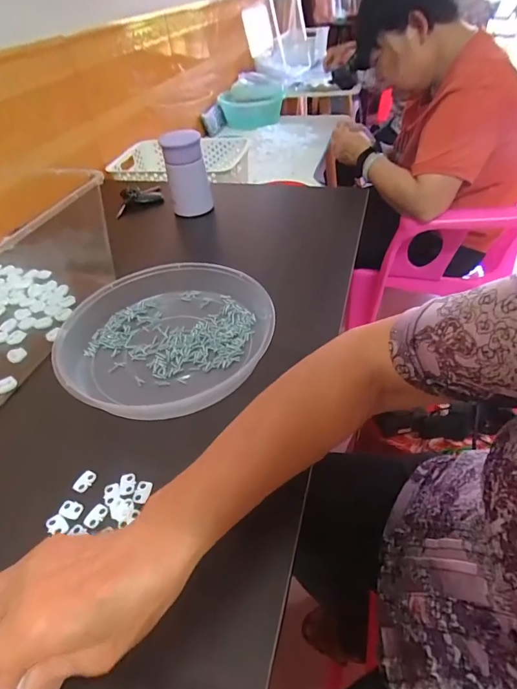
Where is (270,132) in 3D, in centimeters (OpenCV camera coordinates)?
(4.2, -74.0, 141.2)

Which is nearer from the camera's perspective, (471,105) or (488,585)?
(488,585)

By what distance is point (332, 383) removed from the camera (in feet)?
0.971

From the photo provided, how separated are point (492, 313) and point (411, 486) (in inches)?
11.84

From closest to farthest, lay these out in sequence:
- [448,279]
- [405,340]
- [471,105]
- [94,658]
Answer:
[94,658]
[405,340]
[471,105]
[448,279]

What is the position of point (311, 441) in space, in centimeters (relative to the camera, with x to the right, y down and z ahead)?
(3.9, 7.0, 29.2)

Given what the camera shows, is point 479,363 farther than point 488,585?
No

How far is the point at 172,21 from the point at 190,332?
1.517 m

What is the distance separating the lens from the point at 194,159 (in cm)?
67.5

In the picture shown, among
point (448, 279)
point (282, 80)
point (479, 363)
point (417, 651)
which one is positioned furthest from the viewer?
point (282, 80)

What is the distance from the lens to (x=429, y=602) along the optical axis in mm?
307

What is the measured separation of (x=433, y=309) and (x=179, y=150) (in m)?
0.549

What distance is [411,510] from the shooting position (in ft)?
1.440

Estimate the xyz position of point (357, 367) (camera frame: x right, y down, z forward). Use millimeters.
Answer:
(72, 17, 295)

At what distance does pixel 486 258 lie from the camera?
1091 mm

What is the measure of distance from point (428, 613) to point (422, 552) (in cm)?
4.7

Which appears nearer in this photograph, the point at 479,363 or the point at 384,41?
the point at 479,363

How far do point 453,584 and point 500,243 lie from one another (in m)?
1.008

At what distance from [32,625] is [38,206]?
732 millimetres

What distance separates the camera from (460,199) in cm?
97.5

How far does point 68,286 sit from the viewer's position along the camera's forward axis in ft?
1.889

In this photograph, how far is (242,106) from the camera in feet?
4.885

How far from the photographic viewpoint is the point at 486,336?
0.234 metres
